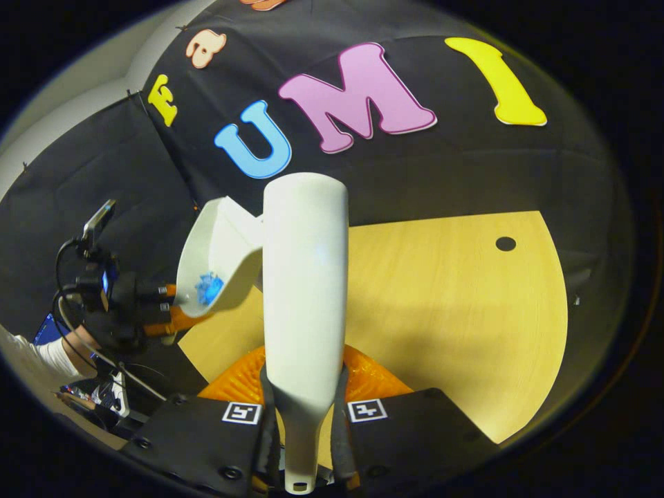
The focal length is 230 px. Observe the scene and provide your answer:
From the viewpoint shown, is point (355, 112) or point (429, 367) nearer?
point (429, 367)

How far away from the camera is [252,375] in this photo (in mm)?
93

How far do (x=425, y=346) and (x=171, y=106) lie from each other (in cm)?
229.7

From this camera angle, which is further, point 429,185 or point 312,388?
point 429,185

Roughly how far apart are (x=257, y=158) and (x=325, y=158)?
48.5 cm

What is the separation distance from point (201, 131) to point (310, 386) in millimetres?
1817

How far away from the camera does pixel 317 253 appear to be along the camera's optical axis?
0.10 metres

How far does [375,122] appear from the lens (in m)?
0.83

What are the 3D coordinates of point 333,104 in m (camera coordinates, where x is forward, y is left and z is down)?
(0.825, -0.040, -0.758)

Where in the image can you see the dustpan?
[214, 259]

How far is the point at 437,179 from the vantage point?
2.955 ft

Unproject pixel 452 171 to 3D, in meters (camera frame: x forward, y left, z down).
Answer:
(0.836, -0.553, -0.386)

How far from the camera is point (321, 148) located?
41.02 inches

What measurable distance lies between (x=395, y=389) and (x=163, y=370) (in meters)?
2.18

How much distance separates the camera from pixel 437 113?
0.67 metres

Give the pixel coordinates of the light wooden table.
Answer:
(449,311)

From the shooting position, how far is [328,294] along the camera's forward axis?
0.10 metres

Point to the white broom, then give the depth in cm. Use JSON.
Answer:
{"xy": [305, 277], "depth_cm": 9.3}

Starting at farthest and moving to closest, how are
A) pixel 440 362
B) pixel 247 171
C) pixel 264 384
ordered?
pixel 247 171, pixel 440 362, pixel 264 384

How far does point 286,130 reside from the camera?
3.380ft
